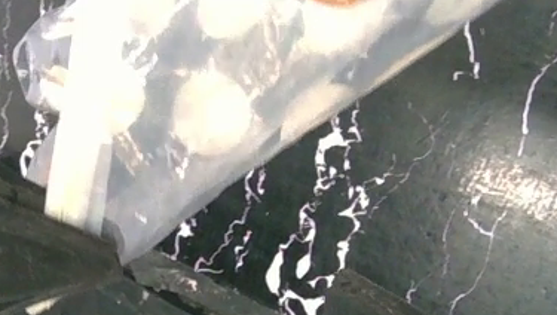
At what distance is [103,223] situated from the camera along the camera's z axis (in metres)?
0.184

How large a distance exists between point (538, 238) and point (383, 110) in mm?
89

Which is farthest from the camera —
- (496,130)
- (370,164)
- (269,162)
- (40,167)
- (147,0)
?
(40,167)

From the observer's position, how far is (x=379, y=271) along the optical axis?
347mm

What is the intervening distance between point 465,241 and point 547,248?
3.3cm

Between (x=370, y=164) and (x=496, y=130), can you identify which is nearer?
(x=496, y=130)

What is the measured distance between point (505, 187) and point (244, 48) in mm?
196

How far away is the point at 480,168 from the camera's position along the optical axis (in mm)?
317

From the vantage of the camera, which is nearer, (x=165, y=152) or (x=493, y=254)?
(x=165, y=152)

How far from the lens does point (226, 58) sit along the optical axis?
0.517 feet

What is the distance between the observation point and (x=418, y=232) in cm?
33.4

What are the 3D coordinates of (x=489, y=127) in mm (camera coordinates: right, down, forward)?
(91, -13, 312)

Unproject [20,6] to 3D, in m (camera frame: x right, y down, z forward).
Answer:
(-0.176, -0.104, 0.422)

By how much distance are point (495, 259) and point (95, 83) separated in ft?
0.738

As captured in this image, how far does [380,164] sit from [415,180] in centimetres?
1.8

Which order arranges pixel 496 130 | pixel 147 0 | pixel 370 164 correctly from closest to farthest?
pixel 147 0, pixel 496 130, pixel 370 164

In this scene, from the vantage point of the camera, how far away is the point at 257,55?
0.514ft

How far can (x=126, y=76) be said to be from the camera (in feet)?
0.539

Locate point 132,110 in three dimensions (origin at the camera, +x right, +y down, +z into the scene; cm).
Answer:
(-3.9, -1.3, 17.0)

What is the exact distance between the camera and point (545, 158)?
30.4 centimetres

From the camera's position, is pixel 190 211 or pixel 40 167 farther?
pixel 40 167

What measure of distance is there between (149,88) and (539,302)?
0.748ft

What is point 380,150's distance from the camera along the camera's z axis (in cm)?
33.4
